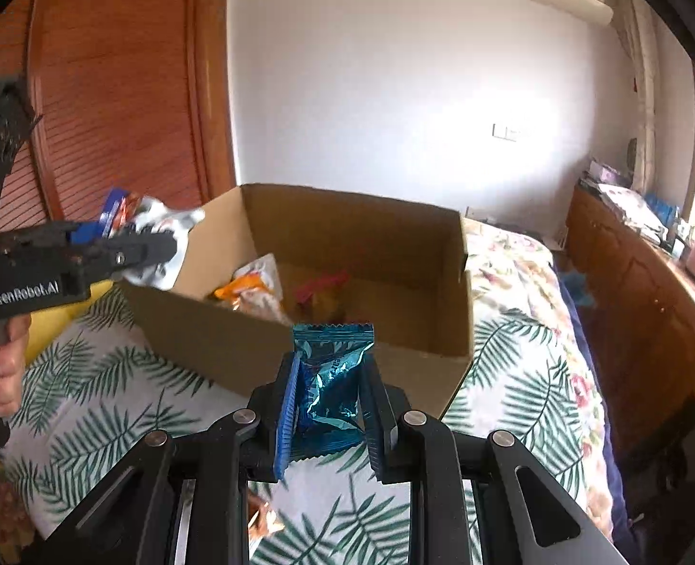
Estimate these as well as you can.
Question: What is the distance between the camera and pixel (338,406) (mm)?
Answer: 109 millimeters

Question: depth of pixel (546,433)
Answer in mm.
Answer: 221 millimeters

Question: Give me the range from the camera to pixel (359,508). Answer in mm.
Answer: 179 millimeters

Question: distance from camera to pixel (550,116) (mm)?
Answer: 1340 millimeters

Question: When you look at this picture and think about how far things are from the camera, which would you say is nearer, pixel (264,233) or pixel (291,58)?
Answer: pixel (264,233)

Question: Calculate the distance from pixel (546,433) to pixel (359,508). Answer in mm.
Answer: 201 millimeters

Question: How far does pixel (119,427) lie from the point of view of this shot (mm)?
Answer: 201 millimeters

Question: Distance, pixel (119,427) to pixel (264,233) (mm)?
Answer: 333 millimeters

